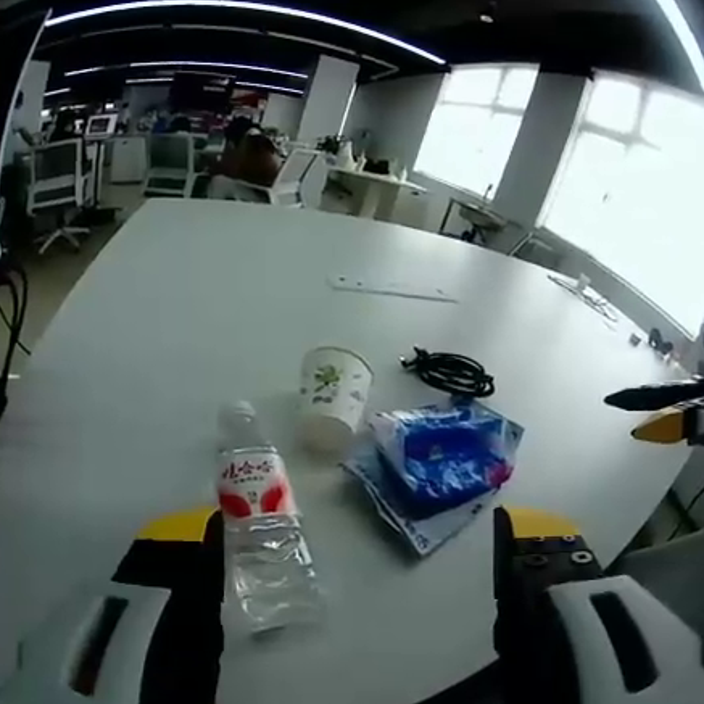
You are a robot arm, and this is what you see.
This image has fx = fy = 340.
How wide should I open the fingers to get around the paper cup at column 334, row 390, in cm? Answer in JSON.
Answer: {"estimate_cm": 5.9}
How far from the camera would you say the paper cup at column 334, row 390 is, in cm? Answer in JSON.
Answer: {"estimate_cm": 29.0}
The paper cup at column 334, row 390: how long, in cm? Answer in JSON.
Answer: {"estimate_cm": 9.9}
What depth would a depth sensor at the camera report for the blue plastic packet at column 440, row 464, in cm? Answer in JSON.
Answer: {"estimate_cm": 29.3}
